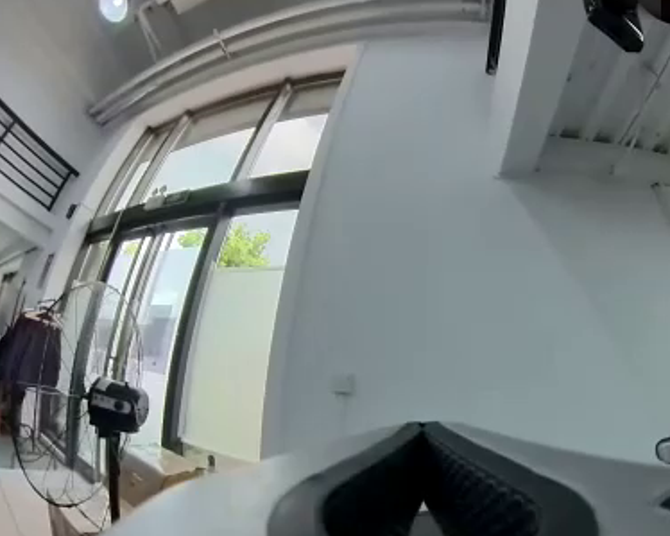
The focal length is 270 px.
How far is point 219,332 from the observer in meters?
1.89

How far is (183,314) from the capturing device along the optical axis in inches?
79.82

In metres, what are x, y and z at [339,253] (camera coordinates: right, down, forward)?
(0.021, -0.075, 1.427)

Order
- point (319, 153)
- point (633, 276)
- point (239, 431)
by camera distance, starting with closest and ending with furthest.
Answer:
point (633, 276) < point (239, 431) < point (319, 153)

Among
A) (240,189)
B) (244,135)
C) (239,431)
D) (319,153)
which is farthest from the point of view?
(244,135)

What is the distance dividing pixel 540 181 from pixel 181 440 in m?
2.83

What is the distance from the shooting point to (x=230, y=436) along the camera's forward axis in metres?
1.55

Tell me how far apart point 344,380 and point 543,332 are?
0.91 meters

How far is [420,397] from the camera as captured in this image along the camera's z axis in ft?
3.27

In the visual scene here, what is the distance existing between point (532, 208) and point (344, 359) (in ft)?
4.09

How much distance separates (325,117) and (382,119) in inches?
39.60

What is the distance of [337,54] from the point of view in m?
2.84

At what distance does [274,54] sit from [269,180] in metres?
2.05

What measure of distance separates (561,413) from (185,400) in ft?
7.34

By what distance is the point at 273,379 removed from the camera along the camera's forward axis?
1.24 m

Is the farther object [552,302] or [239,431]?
[239,431]

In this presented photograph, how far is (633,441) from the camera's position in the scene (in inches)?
21.55

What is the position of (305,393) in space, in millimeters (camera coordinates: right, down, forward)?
(-152, 556, 1172)

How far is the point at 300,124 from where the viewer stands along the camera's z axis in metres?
2.72

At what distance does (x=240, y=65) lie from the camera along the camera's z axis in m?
3.16

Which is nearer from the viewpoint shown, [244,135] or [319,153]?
[319,153]

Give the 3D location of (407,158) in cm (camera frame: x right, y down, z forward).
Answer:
(41.9, -68.5, 158.2)
